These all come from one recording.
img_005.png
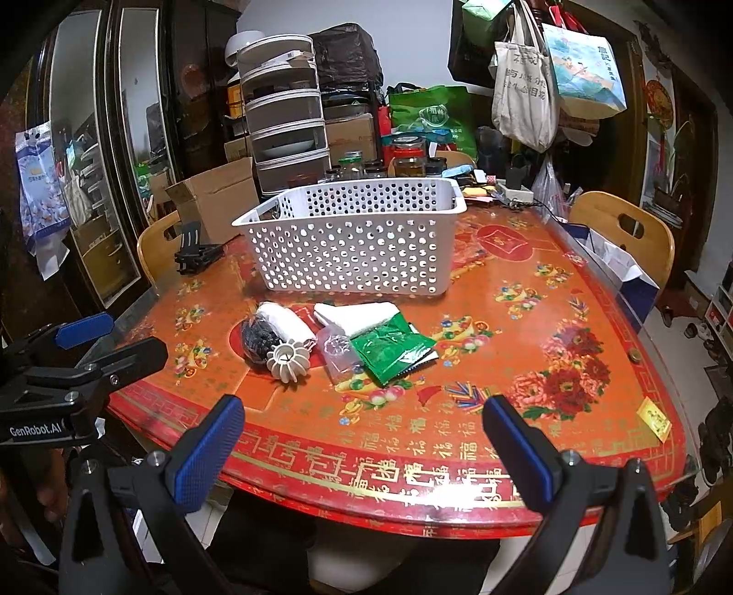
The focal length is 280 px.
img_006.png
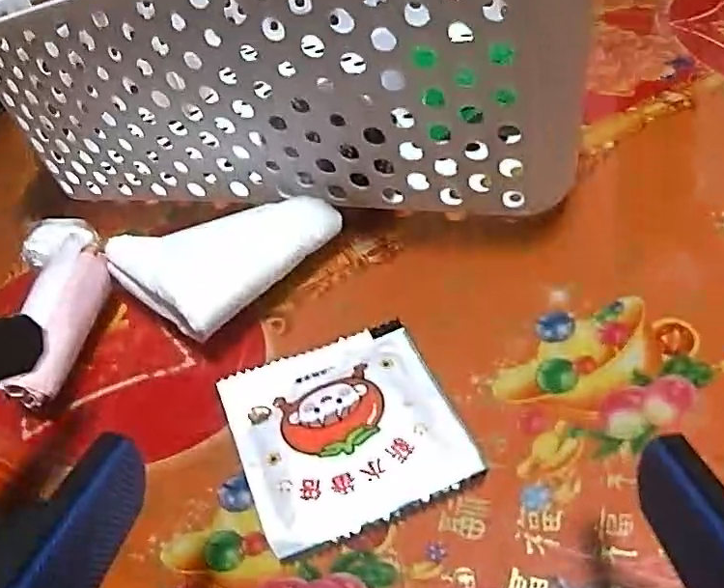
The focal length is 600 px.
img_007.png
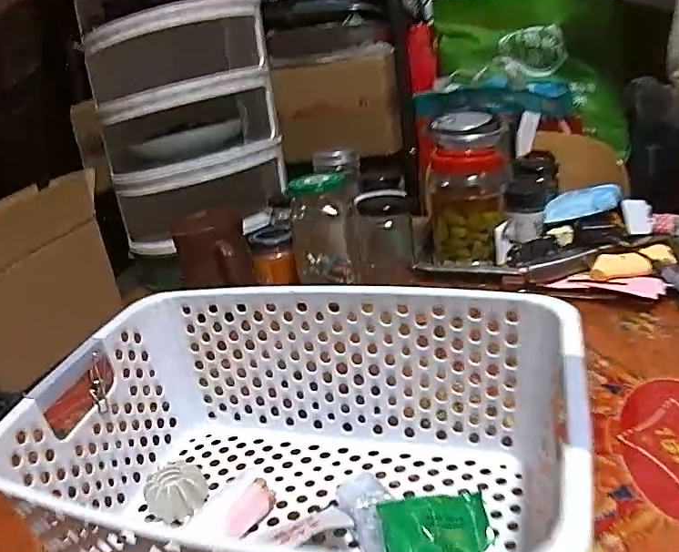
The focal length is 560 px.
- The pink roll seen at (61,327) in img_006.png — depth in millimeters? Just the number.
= 212
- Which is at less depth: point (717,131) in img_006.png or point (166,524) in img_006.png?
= point (166,524) in img_006.png
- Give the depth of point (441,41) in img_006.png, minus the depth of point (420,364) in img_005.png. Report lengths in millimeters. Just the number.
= -105
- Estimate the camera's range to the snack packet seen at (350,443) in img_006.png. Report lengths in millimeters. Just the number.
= 169
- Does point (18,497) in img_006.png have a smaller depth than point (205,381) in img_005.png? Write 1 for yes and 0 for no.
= 1
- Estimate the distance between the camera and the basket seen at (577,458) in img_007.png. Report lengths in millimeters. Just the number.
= 189
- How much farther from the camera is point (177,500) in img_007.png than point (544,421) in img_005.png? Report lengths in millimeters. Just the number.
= 150
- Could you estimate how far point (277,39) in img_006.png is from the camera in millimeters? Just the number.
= 175
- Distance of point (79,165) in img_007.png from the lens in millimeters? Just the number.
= 1212
